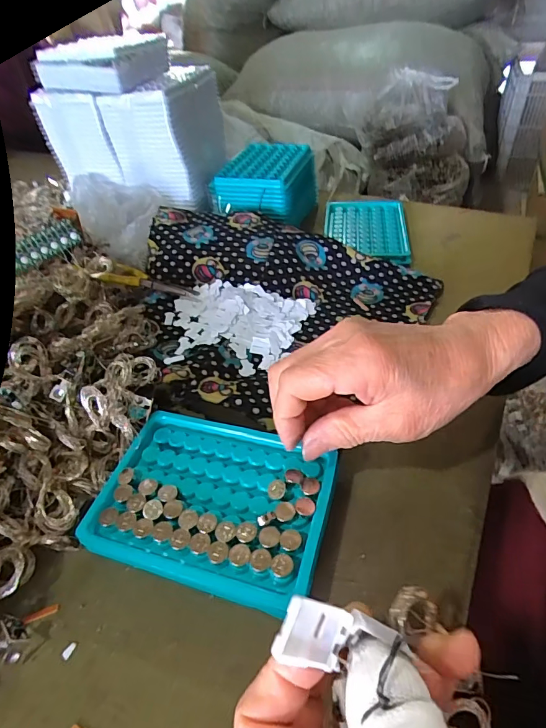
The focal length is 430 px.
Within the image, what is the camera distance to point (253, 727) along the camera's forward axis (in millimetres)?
139

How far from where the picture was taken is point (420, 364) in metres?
0.213

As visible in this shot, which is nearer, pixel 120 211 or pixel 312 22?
pixel 120 211

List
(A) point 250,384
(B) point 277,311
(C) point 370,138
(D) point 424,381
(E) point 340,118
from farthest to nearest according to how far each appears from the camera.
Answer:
(E) point 340,118 → (C) point 370,138 → (B) point 277,311 → (A) point 250,384 → (D) point 424,381

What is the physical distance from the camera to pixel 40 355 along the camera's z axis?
29.5 cm

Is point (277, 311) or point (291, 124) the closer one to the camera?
point (277, 311)

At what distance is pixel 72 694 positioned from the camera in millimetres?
206

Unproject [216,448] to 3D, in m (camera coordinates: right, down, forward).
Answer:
(-0.037, 0.056, 0.280)

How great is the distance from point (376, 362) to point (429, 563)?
0.125 meters

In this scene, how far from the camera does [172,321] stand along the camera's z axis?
40.9 centimetres

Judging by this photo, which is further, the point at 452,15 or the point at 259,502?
the point at 452,15

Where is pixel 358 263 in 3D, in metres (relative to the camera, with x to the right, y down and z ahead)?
(0.087, -0.102, 0.432)

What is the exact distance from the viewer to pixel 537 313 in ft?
0.779

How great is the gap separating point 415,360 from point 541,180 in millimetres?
1641

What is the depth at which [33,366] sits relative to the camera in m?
0.296

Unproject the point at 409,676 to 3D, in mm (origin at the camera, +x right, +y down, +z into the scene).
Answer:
(41, 93, 127)

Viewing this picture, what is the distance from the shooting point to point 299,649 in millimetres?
141

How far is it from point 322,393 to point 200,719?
0.162 m

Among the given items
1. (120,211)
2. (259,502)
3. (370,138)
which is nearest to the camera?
(259,502)

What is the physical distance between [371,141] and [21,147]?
1194 millimetres

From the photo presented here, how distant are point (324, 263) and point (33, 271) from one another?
0.276 m

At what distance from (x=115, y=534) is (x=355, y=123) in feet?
6.572

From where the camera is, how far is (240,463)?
0.894 ft
